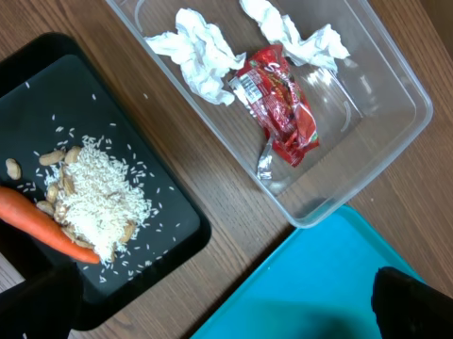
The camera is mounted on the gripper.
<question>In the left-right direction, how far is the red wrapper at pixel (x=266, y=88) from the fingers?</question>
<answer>right: 4.2 centimetres</answer>
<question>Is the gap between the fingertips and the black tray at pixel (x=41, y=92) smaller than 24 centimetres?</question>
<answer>no</answer>
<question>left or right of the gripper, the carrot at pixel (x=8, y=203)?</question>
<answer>left</answer>
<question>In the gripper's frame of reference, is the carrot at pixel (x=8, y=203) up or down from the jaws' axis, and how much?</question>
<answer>down: 9.4 centimetres</answer>
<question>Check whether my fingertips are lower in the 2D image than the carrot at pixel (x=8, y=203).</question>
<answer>yes</answer>
